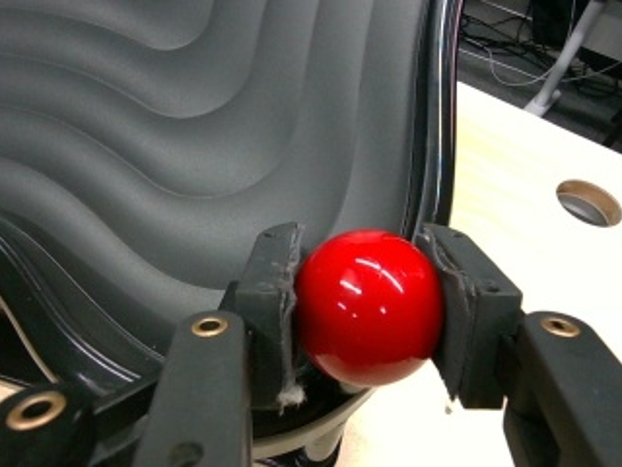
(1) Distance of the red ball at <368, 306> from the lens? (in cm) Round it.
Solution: 8
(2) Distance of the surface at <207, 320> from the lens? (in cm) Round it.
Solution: 7
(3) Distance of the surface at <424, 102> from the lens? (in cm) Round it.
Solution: 16
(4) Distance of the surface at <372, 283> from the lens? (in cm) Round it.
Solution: 8
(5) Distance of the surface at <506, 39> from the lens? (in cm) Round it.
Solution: 186
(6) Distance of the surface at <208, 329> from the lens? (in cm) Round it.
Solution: 7
